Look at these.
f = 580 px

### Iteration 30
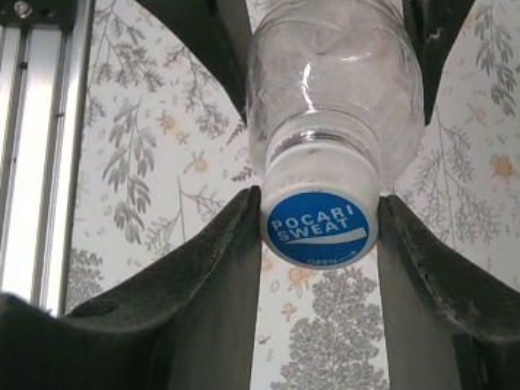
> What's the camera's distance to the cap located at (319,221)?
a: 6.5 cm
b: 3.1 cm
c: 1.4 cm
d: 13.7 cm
d: 13.7 cm
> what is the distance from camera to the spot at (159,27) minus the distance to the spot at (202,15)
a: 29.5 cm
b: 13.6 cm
a: 29.5 cm
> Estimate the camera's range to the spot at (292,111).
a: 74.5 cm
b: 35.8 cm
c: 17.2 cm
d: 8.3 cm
c: 17.2 cm
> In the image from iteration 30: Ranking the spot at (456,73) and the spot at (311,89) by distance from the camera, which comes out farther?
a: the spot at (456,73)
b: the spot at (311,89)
a: the spot at (456,73)
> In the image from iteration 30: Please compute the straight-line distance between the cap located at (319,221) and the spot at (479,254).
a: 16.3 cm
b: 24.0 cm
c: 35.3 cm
c: 35.3 cm

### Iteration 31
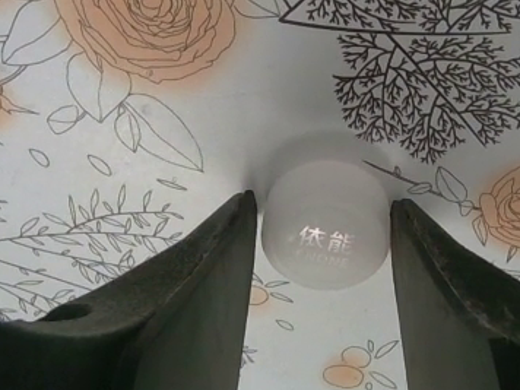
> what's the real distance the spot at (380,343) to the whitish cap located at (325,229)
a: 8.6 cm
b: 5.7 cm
b: 5.7 cm
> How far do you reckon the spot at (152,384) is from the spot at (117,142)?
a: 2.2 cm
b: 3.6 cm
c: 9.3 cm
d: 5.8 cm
c: 9.3 cm
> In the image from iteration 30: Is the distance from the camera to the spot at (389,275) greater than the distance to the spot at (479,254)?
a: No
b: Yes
a: No

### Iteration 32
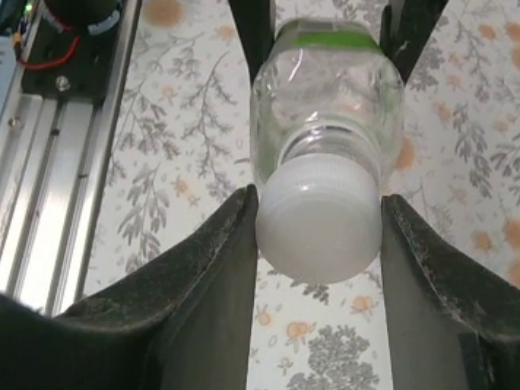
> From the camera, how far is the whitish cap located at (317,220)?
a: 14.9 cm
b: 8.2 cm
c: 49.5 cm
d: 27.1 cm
a: 14.9 cm
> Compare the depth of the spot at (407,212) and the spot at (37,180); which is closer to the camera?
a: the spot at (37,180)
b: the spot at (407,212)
b: the spot at (407,212)

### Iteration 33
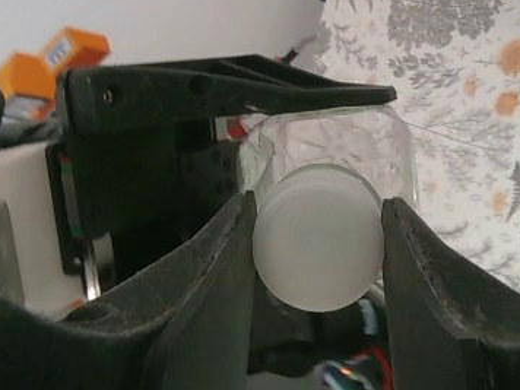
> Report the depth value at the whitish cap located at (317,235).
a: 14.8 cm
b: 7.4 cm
a: 14.8 cm
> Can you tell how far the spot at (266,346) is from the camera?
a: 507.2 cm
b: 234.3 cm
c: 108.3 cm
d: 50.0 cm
d: 50.0 cm
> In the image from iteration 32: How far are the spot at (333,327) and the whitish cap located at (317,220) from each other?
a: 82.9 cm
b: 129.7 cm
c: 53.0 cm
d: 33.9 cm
d: 33.9 cm
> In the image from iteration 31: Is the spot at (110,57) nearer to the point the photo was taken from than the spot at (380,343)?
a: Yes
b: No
a: Yes

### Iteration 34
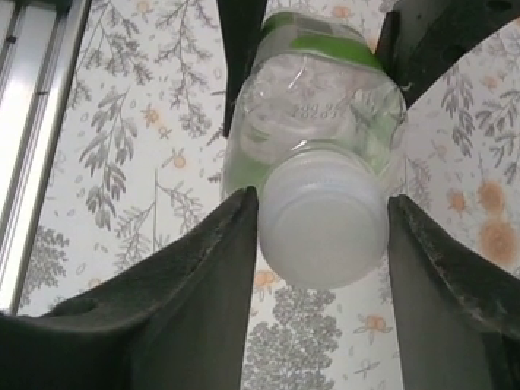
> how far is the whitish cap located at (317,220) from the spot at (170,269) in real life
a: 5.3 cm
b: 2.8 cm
a: 5.3 cm
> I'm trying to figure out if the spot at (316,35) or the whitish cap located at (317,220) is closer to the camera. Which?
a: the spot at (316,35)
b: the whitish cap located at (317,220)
b: the whitish cap located at (317,220)
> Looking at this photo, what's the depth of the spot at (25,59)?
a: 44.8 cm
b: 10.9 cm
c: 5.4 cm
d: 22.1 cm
a: 44.8 cm
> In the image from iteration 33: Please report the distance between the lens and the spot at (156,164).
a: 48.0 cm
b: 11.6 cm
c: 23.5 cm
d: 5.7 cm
c: 23.5 cm
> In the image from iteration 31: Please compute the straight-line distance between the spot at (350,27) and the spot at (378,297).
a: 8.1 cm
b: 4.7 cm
a: 8.1 cm
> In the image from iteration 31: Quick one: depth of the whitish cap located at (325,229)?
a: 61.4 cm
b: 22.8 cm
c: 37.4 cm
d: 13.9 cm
d: 13.9 cm
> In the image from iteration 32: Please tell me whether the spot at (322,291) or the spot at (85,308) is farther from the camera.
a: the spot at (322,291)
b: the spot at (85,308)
a: the spot at (322,291)
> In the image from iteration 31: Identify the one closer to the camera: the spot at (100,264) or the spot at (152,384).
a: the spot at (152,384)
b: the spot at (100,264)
a: the spot at (152,384)
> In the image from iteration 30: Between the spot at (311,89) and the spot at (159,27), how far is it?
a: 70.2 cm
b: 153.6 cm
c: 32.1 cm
c: 32.1 cm
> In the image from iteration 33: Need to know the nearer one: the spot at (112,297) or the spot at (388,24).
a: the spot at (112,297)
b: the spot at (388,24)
a: the spot at (112,297)
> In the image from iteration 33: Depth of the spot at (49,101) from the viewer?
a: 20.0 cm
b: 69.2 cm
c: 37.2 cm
b: 69.2 cm
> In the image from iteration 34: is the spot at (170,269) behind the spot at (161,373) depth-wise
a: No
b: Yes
b: Yes
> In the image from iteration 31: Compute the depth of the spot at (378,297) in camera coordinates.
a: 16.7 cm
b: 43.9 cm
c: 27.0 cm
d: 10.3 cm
a: 16.7 cm
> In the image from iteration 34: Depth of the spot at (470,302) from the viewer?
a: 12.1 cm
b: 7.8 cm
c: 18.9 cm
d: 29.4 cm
b: 7.8 cm
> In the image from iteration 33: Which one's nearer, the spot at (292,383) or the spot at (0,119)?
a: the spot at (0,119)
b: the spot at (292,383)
a: the spot at (0,119)
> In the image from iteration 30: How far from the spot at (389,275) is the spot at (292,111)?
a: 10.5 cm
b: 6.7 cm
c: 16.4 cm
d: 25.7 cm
b: 6.7 cm
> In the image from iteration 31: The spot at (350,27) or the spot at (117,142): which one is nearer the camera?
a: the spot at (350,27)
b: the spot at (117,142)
a: the spot at (350,27)
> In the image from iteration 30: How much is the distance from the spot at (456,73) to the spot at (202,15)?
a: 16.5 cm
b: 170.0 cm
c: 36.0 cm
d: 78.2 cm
c: 36.0 cm
